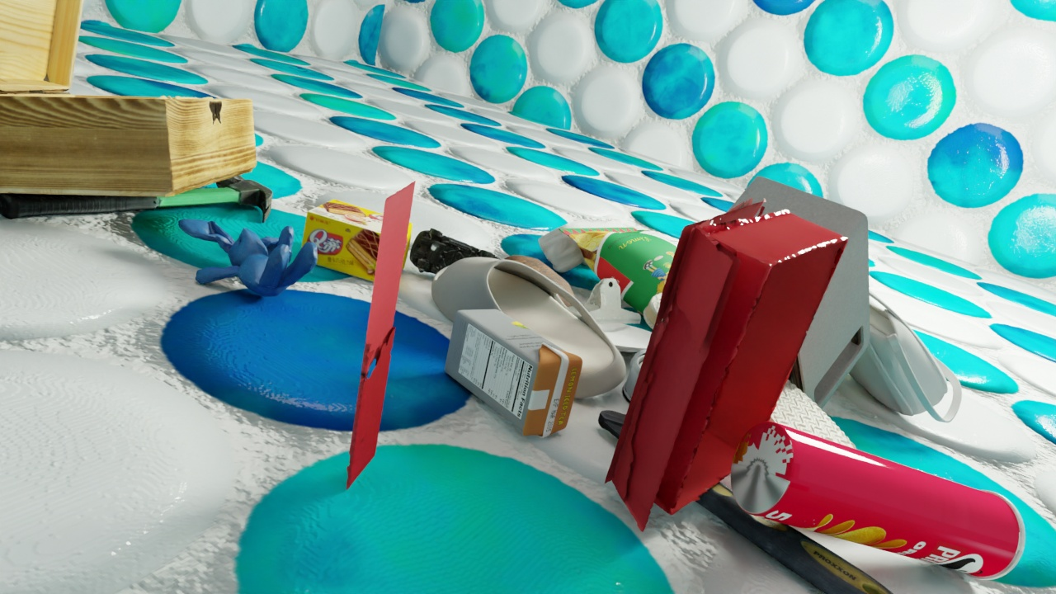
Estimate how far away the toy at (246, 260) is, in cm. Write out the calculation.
Edges: (187, 234), (313, 244)
Actual span ~ 12.7 cm
Apparent span = sqrt((313 - 187)**2 + (244 - 234)**2) = 126 px
Focal length ~ 760 px
Distance = focal length * actual span / apparent span = 760 * 12.7 / 126 = 76.6 cm
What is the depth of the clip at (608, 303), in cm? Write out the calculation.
Edges: (602, 278), (633, 324)
Actual span ~ 6.5 cm
Apparent span = sqrt((633 - 602)**2 + (324 - 278)**2) = 55 px
Distance = focal length * actual span / apparent span = 760 * 6.5 / 55 = 89.8 cm
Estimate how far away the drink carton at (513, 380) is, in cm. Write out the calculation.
Edges: (450, 338), (571, 409)
Actual span ~ 12.3 cm
Apparent span = sqrt((571 - 450)**2 + (409 - 338)**2) = 140 px
Distance = focal length * actual span / apparent span = 760 * 12.3 / 140 = 66.8 cm
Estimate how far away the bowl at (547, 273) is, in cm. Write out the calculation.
Edges: (508, 256), (574, 293)
Actual span ~ 9.2 cm
Apparent span = sqrt((574 - 508)**2 + (293 - 256)**2) = 76 px
Distance = focal length * actual span / apparent span = 760 * 9.2 / 76 = 92.0 cm
